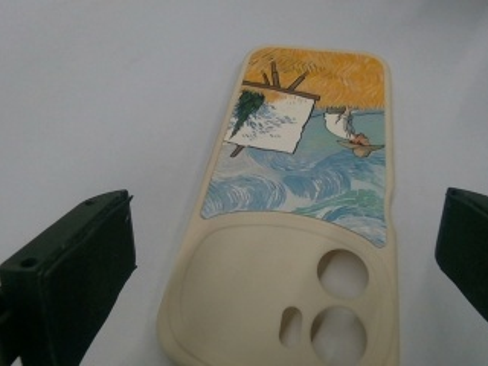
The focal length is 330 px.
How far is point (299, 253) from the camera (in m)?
0.12
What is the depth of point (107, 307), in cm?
7.7
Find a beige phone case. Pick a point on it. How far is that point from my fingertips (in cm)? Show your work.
Where the fingertips would meet: at (277, 204), depth ≈ 11.4 cm
Beige phone case: at (281, 298), depth ≈ 11.6 cm
Ahead = object depth - fingertip depth = 11.6 - 11.4 = 0.2 cm
Right of the fingertips ≈ 0.2 cm
Down from the fingertips ≈ 3.3 cm
Straight-line distance = √(ahead² + right² + down²) = √(0.2² + 0.2² + 3.3²) = 3.3 cm
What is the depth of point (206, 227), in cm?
13.3
